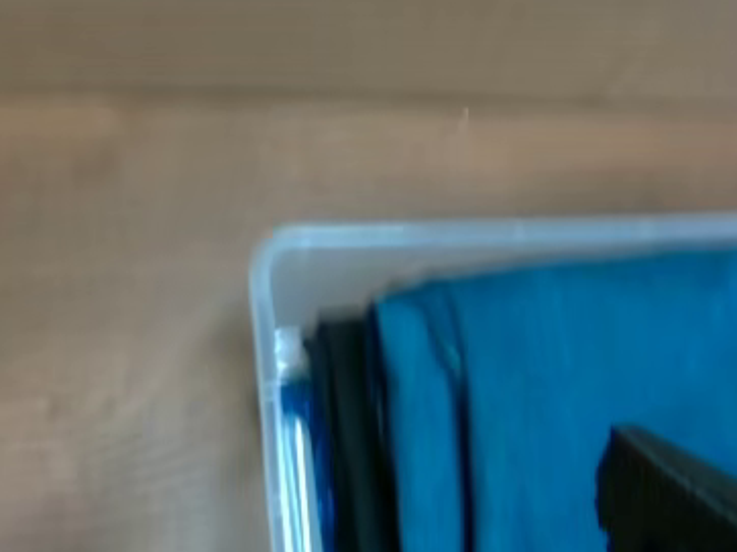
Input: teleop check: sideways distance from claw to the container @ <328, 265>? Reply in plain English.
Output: I need to move sideways to line up with the container, and the move is 1.2 in to the right.
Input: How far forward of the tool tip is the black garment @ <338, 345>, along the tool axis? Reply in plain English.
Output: To be level with the black garment @ <338, 345>, the gripper must still advance 9.5 in.
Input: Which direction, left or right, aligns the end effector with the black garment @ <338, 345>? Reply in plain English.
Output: With the gripper as reference, the black garment @ <338, 345> sits to the right.
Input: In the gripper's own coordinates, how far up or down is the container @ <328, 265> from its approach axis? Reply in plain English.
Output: The up/down offset of the container @ <328, 265> from the tool axis, in the gripper's frame, is 4.7 in down.
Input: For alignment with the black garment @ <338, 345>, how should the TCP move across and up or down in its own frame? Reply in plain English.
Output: The sideways and vertical offset from the gripper's axis to the black garment @ <338, 345> is 1.4 in to the right and 6.5 in down.
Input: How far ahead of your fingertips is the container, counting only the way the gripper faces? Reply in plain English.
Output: Along where the gripper points, the separation between its tips and the container is 10.1 in.
